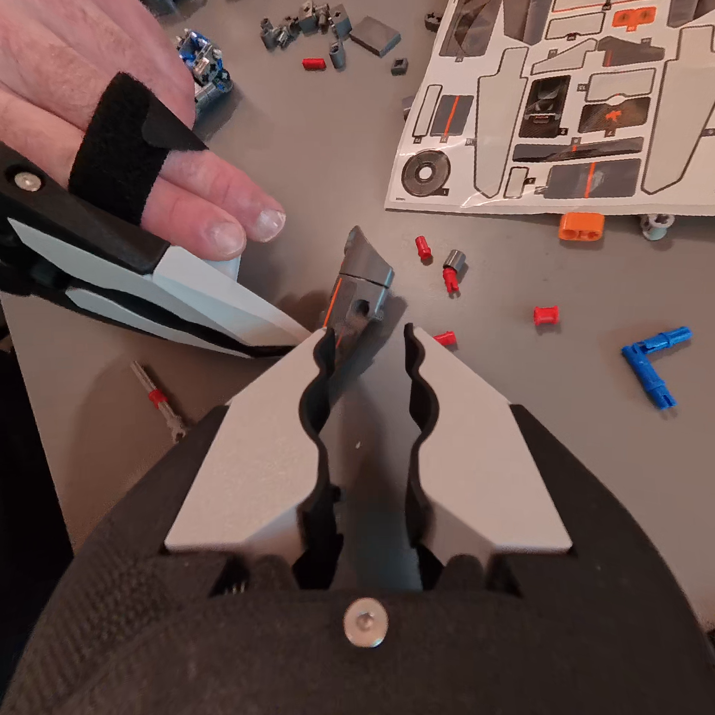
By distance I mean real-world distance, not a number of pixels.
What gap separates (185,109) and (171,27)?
0.815 ft

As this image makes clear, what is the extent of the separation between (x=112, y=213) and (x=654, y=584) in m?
0.17

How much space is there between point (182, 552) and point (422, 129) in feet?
0.66

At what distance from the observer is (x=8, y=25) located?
11.7cm

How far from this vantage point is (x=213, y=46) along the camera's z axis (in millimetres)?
243

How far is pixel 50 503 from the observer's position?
13.11 inches

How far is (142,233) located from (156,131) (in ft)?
0.11

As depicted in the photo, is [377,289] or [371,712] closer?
[371,712]

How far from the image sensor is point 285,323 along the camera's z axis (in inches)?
6.04

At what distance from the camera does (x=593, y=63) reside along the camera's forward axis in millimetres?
164

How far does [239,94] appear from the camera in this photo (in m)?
0.26

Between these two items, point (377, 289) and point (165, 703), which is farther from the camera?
point (377, 289)

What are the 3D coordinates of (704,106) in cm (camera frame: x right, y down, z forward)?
(13.3, -9.5, 13.9)

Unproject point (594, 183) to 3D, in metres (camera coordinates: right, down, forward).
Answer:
(0.096, -0.070, 0.147)

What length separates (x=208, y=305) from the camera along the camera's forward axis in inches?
5.38

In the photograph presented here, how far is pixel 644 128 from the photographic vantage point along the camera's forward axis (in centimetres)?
14.6

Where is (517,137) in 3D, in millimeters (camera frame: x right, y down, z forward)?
(73, -99, 167)

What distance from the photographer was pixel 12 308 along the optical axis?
270 mm

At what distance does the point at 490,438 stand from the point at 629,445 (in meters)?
0.07

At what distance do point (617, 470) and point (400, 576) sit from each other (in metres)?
0.08
